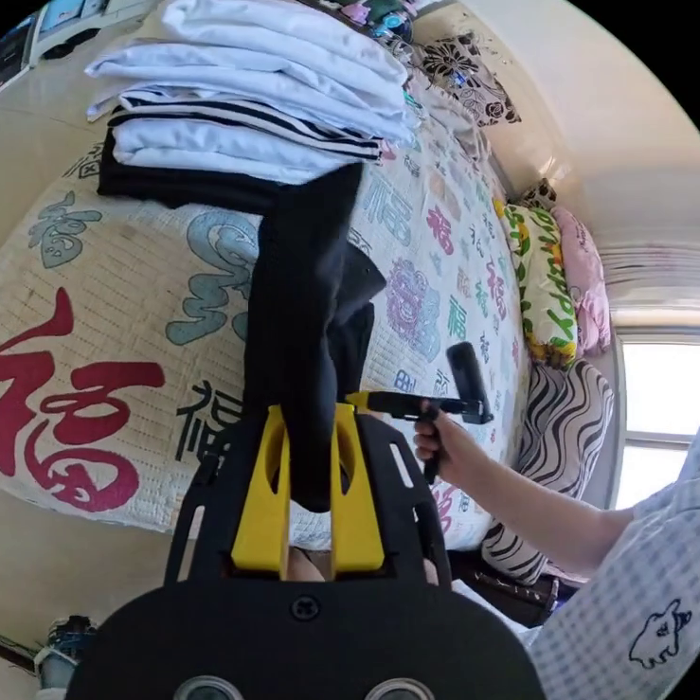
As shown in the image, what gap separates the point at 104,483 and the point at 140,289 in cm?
19.4

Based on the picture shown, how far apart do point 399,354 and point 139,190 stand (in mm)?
440

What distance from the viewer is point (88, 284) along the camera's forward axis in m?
0.173

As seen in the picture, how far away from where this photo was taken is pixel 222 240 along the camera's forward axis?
0.284m

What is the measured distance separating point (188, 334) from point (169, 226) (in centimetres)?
12.9

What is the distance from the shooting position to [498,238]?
1.110 meters

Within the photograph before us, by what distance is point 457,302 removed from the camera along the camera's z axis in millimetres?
655

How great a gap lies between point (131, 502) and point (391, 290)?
48.3 centimetres

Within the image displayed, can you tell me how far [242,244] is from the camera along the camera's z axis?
301 mm

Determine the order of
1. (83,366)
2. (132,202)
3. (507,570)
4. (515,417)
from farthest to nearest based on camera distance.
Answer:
(515,417) > (507,570) > (132,202) > (83,366)

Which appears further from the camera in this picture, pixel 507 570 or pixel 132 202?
pixel 507 570

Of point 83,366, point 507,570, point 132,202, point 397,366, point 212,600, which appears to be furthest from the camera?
point 507,570

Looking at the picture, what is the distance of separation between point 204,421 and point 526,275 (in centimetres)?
157.0

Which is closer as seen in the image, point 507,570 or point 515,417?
point 507,570

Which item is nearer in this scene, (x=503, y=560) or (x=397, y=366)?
(x=397, y=366)

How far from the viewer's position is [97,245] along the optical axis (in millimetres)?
181

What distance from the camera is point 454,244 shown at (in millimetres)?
703

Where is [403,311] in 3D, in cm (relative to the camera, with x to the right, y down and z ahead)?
(9.9, -7.2, 49.0)

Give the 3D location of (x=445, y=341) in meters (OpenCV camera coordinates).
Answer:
(0.214, -0.024, 0.584)

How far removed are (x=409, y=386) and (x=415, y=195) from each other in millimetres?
468

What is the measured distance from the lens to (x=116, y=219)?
0.195 m

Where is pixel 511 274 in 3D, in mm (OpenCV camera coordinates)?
(776, -387, 1161)

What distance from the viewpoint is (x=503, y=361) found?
2.939 feet
